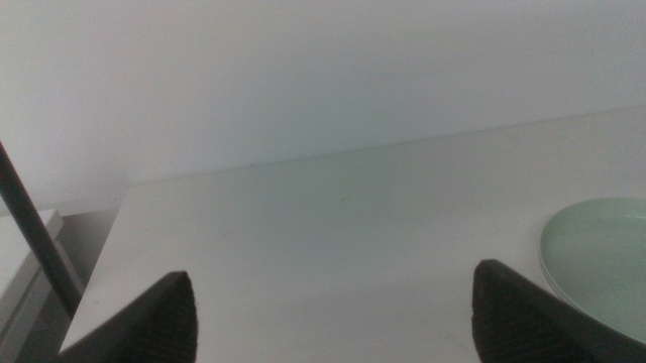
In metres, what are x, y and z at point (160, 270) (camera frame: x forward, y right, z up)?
(0.502, -0.176, -0.097)

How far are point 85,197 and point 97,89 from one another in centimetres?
17.2

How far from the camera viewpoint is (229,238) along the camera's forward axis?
0.54 meters

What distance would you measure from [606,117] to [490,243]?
15.10 inches

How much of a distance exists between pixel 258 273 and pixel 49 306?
27.5 cm

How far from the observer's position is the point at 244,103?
0.62 meters

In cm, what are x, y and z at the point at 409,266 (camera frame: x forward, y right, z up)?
(46.4, 8.8, -8.6)

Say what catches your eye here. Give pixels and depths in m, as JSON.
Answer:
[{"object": "thin dark pole", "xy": [36, 242], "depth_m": 0.406}]

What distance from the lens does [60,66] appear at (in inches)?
22.45

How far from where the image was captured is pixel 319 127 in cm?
65.3

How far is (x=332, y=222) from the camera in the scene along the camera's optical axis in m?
0.54

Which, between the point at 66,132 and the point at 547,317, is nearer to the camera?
the point at 547,317

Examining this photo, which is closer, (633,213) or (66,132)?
(633,213)

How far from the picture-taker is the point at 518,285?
0.329ft

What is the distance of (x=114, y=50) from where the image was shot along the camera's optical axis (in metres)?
0.57

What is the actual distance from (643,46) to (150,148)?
0.71m

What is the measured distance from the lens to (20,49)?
555 mm
